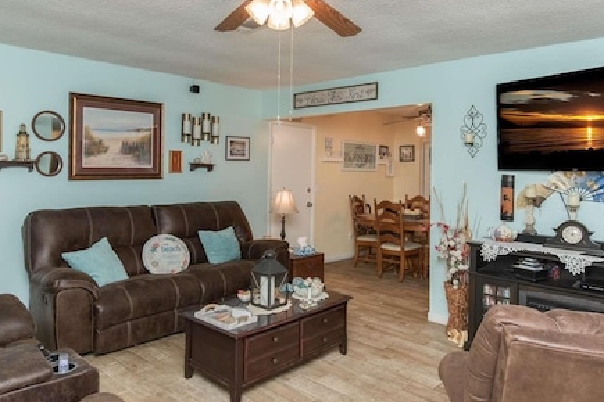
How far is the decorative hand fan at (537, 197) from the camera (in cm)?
338.1
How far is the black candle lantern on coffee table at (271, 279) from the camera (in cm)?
287.5
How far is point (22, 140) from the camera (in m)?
3.635
